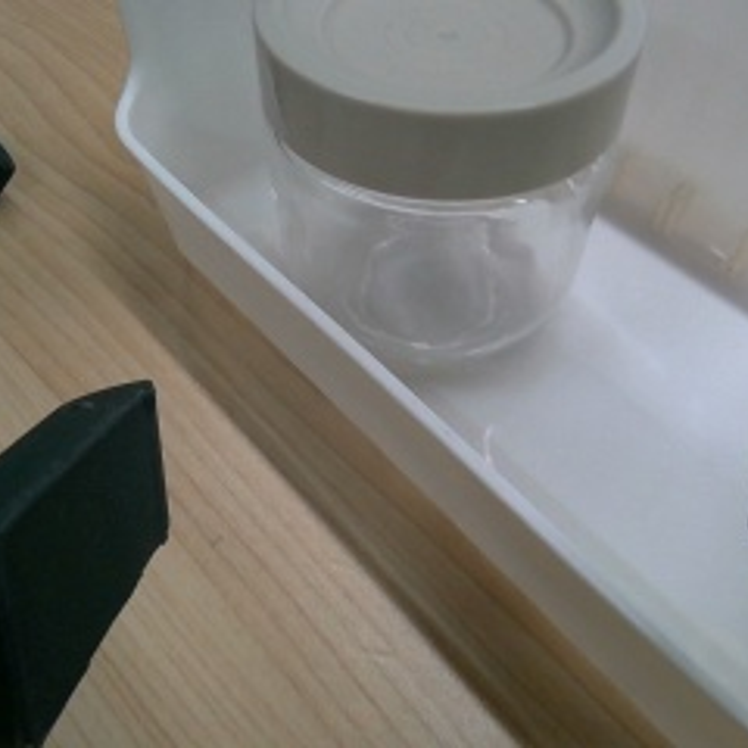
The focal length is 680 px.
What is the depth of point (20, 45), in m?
0.30
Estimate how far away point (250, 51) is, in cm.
20.3
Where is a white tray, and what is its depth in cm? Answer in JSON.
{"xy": [581, 447], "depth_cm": 17.9}
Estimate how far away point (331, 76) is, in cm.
12.1
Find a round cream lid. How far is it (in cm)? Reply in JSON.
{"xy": [447, 101], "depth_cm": 11.6}
